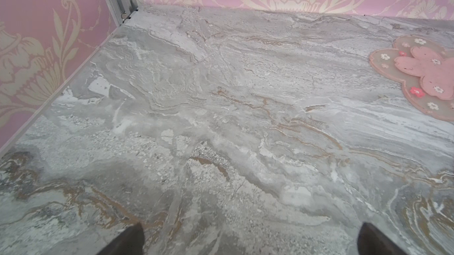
- can u tell if the flower coaster at 449,80 is left or right of gripper
A) right B) left
- A)
- Is the gripper going to be short of the flower coaster at 449,80 even after moving 10 centimetres in the direction it points?
A) No B) Yes
- B)
